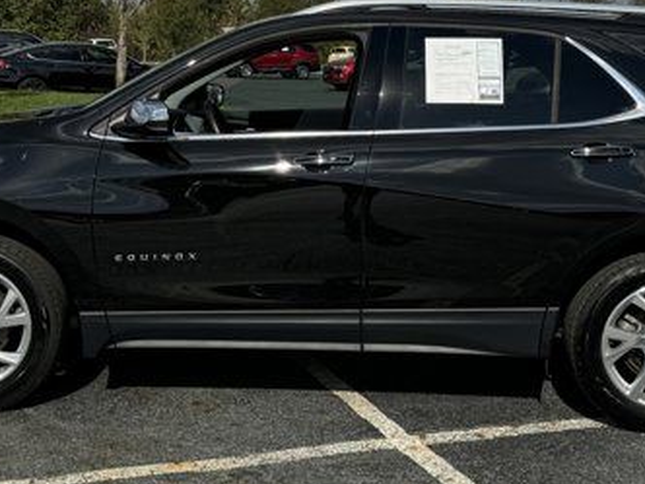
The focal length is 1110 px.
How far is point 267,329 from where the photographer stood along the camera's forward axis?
456 centimetres

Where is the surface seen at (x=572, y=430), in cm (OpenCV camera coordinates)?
(103, 78, 468)

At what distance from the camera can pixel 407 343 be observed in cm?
457

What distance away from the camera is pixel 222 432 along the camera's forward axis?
4549 mm

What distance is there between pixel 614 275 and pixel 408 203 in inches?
34.9

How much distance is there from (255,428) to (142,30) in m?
35.3

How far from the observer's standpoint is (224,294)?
4534mm

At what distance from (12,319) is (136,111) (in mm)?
1002

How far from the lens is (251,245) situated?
4507 millimetres

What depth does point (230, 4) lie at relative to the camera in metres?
50.3

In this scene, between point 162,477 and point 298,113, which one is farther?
point 298,113

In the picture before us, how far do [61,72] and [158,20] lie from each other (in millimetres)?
10901

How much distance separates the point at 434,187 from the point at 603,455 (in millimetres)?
1234

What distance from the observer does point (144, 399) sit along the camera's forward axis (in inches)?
195

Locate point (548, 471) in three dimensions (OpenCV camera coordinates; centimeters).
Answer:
(85, 85, 423)

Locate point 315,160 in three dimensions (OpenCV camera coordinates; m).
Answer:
(-0.03, -0.33, 4.50)

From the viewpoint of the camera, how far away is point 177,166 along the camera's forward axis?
14.9 feet

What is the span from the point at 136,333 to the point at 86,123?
0.89m

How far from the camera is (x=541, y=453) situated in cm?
440
